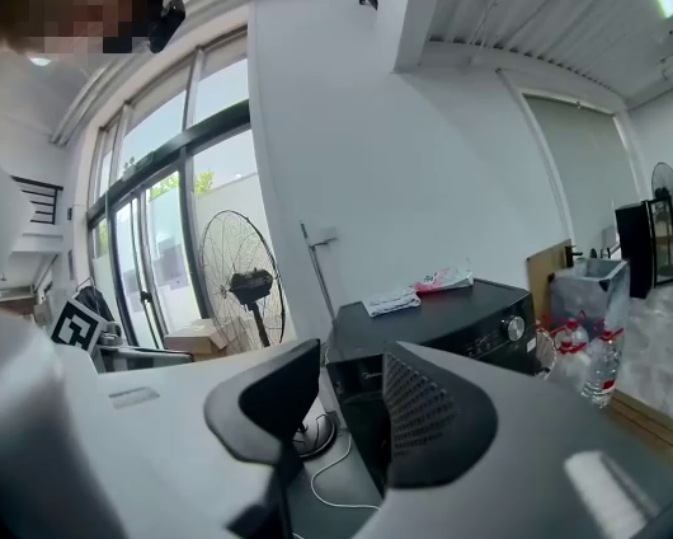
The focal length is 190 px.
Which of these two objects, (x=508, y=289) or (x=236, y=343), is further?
(x=236, y=343)

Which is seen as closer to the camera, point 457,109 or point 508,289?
point 508,289

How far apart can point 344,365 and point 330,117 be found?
1.388 m

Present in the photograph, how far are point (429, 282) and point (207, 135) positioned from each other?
2.193 m

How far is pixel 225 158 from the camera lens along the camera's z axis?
148.4 cm

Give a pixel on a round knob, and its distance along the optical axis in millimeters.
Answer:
[514,328], 380 millimeters

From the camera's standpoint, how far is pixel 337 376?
0.448m

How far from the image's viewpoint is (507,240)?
104.6cm

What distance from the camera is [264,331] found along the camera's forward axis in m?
1.045

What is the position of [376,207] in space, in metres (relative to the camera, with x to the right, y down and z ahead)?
(0.242, -0.373, 1.110)

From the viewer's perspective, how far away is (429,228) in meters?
1.092

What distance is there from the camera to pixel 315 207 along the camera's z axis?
1145mm

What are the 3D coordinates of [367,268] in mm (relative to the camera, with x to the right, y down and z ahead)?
(189, -2, 1160)

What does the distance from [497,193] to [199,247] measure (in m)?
2.446

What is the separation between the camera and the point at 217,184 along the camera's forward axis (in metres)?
1.516

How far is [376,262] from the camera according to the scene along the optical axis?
1.150 meters

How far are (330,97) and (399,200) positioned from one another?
89.0cm

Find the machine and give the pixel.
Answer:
[456, 309]

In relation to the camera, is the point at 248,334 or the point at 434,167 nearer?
the point at 434,167
